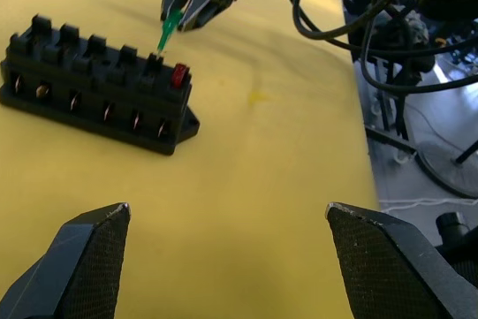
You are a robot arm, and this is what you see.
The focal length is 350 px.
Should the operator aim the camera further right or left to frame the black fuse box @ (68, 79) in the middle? left
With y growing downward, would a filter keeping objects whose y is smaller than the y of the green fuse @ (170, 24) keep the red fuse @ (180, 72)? no
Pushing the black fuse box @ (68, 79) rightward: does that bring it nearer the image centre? yes
